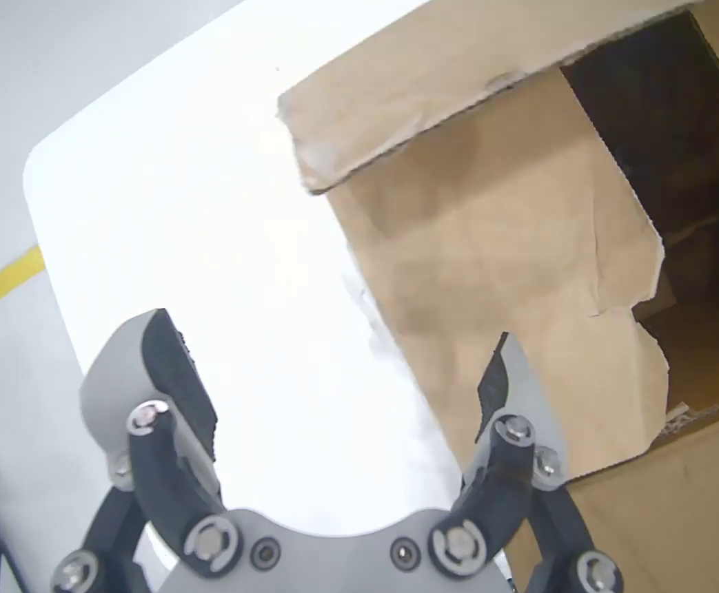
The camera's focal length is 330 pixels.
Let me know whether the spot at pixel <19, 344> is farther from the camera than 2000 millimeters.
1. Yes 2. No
2

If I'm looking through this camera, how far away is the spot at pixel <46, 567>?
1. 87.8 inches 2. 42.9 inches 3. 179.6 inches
2

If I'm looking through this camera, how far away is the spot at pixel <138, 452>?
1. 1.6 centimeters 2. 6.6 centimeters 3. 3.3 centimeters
2

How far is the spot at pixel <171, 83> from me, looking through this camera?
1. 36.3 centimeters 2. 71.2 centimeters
1

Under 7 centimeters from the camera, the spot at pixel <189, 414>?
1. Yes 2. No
2

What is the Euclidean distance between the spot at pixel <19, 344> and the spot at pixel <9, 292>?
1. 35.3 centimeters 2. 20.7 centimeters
2

